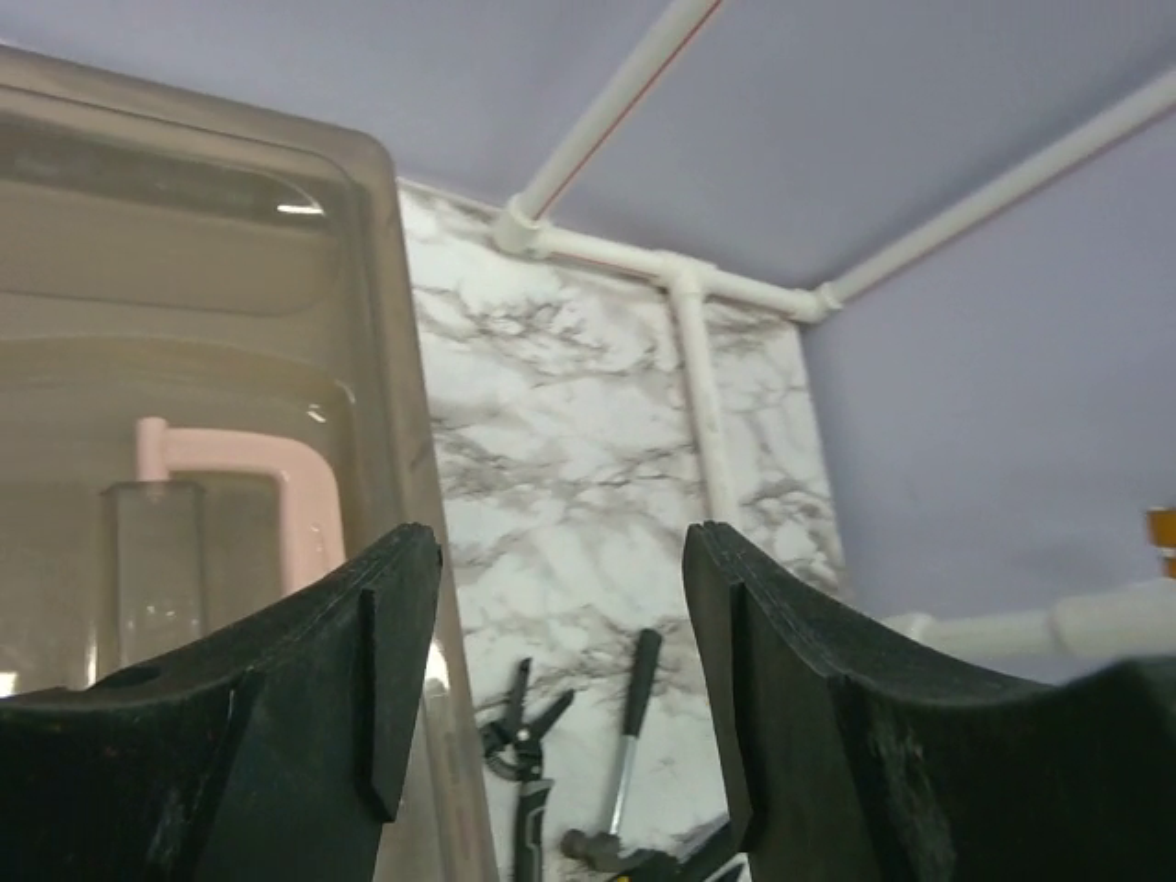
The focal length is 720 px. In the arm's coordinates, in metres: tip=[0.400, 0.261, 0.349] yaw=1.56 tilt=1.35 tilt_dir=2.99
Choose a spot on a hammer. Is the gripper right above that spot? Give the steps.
Hammer: at (598, 849)
Where the gripper would land: (390, 635)
Error right in the image ~ 0.211 m
Error up in the image ~ -0.087 m
Image right, in the arm's axes = (cos(yaw), sin(yaw)) = (cos(1.56), sin(1.56)) = (0.011, 1.000)
Image up, in the arm's axes = (-sin(yaw), cos(yaw)) = (-1.000, 0.011)
Move = error right * image right + error up * image up = 0.211 * (0.011, 1.000) + (-0.087) * (-1.000, 0.011) = (0.089, 0.210) m
Goal = tip + move = (0.400, 0.261) + (0.089, 0.210) = (0.489, 0.471) m
Length of the move = sqrt(0.089**2 + 0.210**2) = 0.228 m
Lined up (within 0.02 m)? 0.228 >= 0.02, so no
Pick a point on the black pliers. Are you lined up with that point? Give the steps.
Black pliers: at (517, 735)
Where the gripper would land: (390, 635)
Error right in the image ~ 0.150 m
Error up in the image ~ -0.017 m
Image right, in the arm's axes = (cos(yaw), sin(yaw)) = (cos(1.56), sin(1.56)) = (0.011, 1.000)
Image up, in the arm's axes = (-sin(yaw), cos(yaw)) = (-1.000, 0.011)
Move = error right * image right + error up * image up = 0.150 * (0.011, 1.000) + (-0.017) * (-1.000, 0.011) = (0.019, 0.150) m
Goal = tip + move = (0.400, 0.261) + (0.019, 0.150) = (0.419, 0.411) m
Length of the move = sqrt(0.019**2 + 0.150**2) = 0.151 m
Lined up (within 0.02 m)? 0.151 >= 0.02, so no
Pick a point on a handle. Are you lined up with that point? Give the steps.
Handle: at (647, 642)
Where the gripper would land: (390, 635)
Error right in the image ~ 0.257 m
Error up in the image ~ 0.051 m
Image right, in the arm's axes = (cos(yaw), sin(yaw)) = (cos(1.56), sin(1.56)) = (0.011, 1.000)
Image up, in the arm's axes = (-sin(yaw), cos(yaw)) = (-1.000, 0.011)
Move = error right * image right + error up * image up = 0.257 * (0.011, 1.000) + 0.051 * (-1.000, 0.011) = (-0.048, 0.258) m
Goal = tip + move = (0.400, 0.261) + (-0.048, 0.258) = (0.352, 0.519) m
Length of the move = sqrt((-0.048)**2 + 0.258**2) = 0.262 m
Lined up (within 0.02 m)? 0.262 >= 0.02, so no
